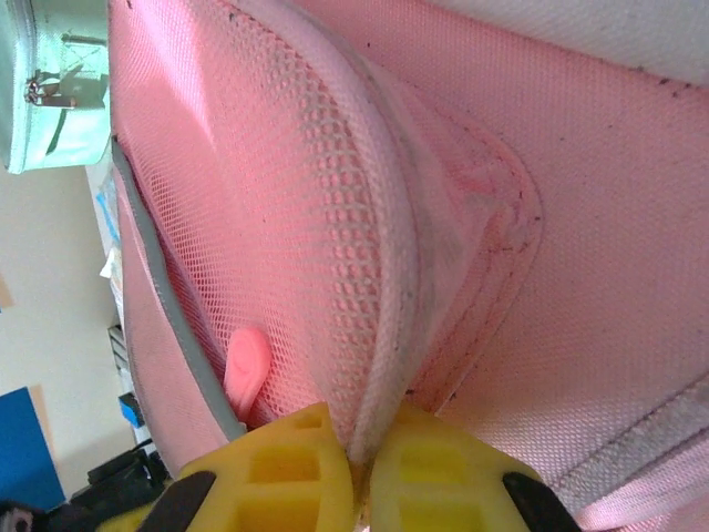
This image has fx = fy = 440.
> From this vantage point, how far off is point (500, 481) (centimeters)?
6.1 centimetres.
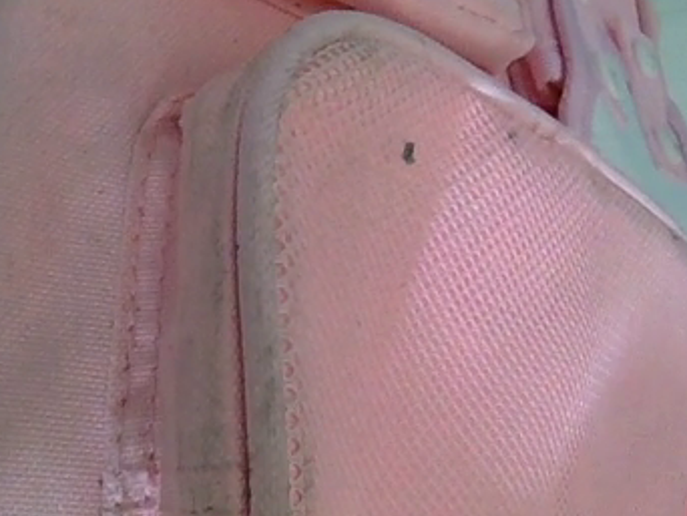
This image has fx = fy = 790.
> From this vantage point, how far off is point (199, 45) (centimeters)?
14.3 centimetres.
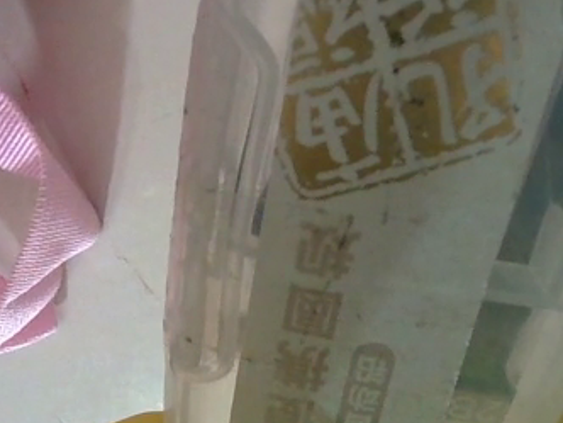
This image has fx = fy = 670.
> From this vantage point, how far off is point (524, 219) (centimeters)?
6.6 centimetres.
